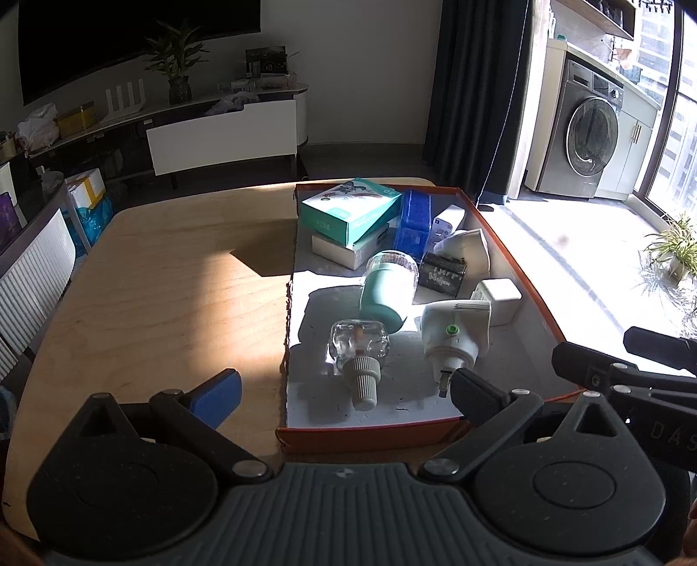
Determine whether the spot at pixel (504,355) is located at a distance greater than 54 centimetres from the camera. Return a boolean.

false

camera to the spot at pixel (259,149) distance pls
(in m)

0.994 metres

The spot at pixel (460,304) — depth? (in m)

0.211 metres

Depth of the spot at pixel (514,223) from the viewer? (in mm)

1146 millimetres

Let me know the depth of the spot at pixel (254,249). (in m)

0.323 metres

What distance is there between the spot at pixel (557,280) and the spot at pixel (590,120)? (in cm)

86.8 centimetres

